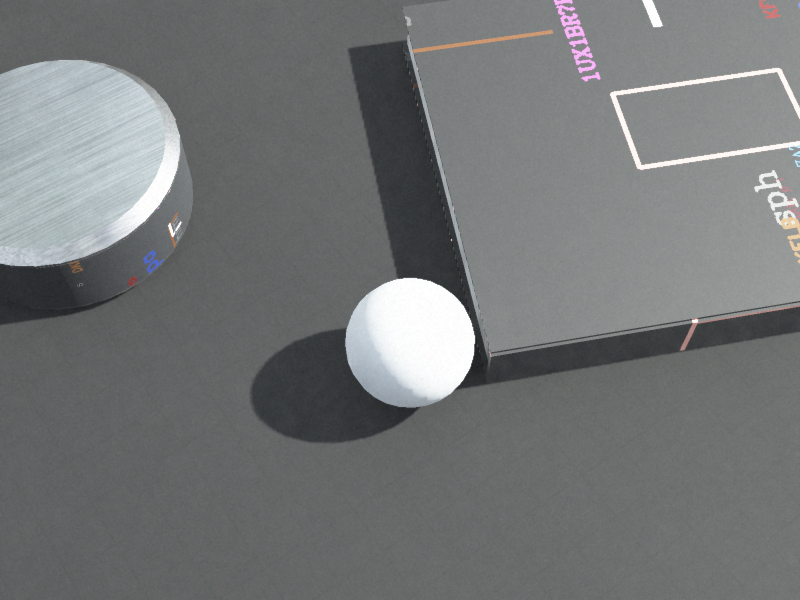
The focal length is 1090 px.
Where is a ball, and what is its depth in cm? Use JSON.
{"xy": [409, 343], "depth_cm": 31.6}
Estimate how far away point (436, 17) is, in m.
0.41
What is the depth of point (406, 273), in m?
0.37
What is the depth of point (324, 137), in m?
0.40
